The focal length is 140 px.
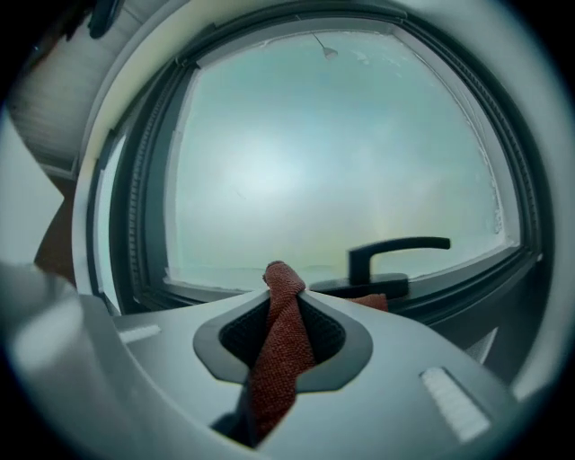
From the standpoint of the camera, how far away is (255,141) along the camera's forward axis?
0.205 m

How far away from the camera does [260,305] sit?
8.2 centimetres

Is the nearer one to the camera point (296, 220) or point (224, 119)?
point (296, 220)

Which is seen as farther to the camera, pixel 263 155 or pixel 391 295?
pixel 263 155

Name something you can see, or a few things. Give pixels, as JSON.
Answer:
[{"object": "red cloth", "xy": [278, 350]}]

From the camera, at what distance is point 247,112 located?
210 millimetres

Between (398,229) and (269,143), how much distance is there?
0.224 metres

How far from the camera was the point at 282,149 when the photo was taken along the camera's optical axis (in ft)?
0.624

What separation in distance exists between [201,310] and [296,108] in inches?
10.96

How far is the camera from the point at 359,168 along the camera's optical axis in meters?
0.160

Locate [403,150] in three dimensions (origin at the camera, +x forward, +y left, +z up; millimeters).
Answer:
(144, -164, 107)

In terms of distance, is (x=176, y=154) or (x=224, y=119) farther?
(x=176, y=154)

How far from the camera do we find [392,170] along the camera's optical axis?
0.489 feet

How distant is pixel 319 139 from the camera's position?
174 millimetres

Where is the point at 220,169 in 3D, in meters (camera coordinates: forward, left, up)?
(0.226, 0.124, 0.104)

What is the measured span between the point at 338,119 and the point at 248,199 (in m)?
0.186

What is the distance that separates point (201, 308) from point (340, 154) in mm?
215

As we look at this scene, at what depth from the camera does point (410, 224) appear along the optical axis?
142 millimetres
